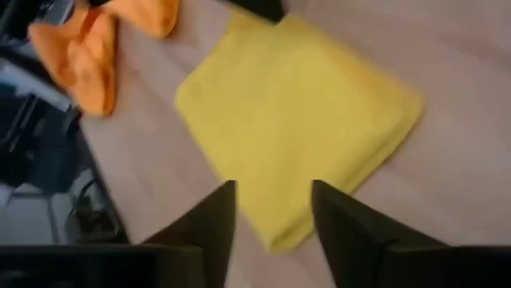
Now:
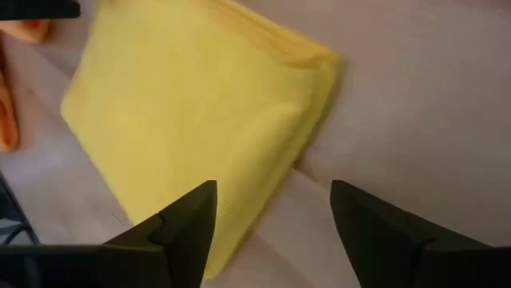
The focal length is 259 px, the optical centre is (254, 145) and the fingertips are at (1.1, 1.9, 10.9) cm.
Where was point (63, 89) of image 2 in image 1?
[177, 82]
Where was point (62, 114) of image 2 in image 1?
[174, 102]
